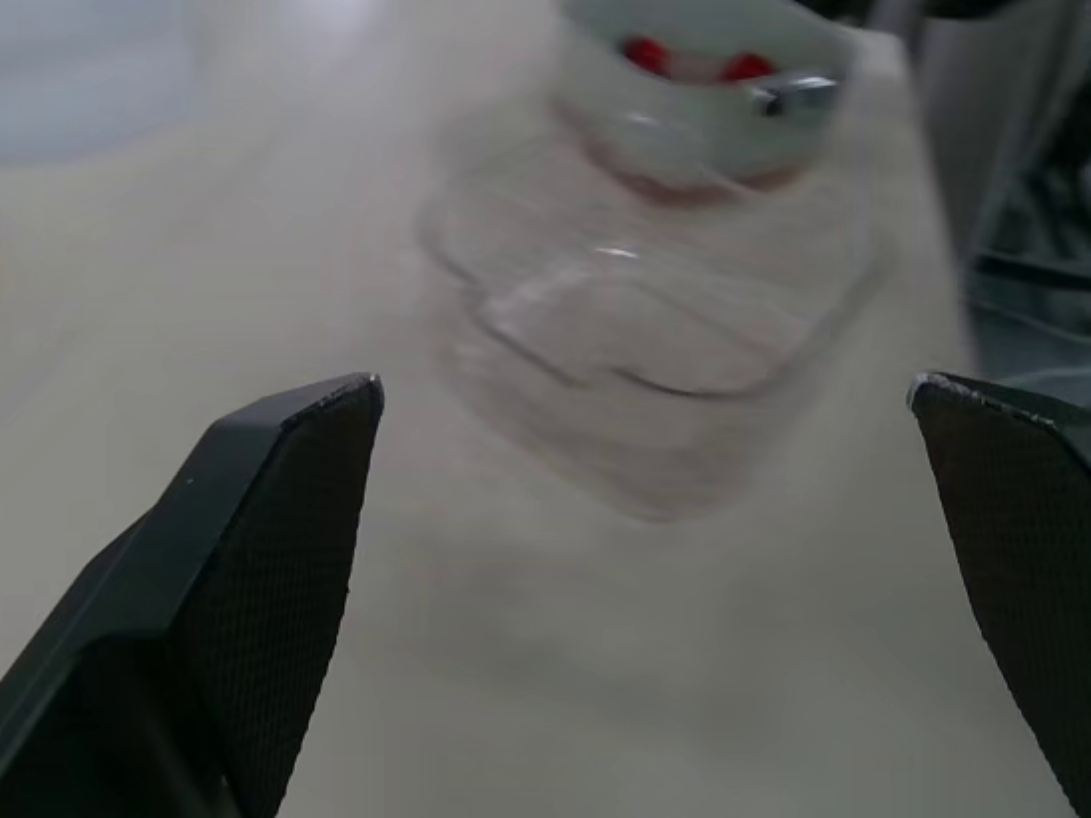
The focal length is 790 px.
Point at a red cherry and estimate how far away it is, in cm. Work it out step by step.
Location: (657, 52)
Opposite edges: (626, 44), (669, 65)
Size in pixels = sqrt((669 - 626)^2 + (65 - 44)^2) = 48 px
Actual size ≈ 3.1 cm
Depth = focal length * actual size / size in pixels = 790 * 3.1 / 48 = 51.0 cm
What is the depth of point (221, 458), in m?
0.069
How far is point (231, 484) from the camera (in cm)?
6.6
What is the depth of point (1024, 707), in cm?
7.7
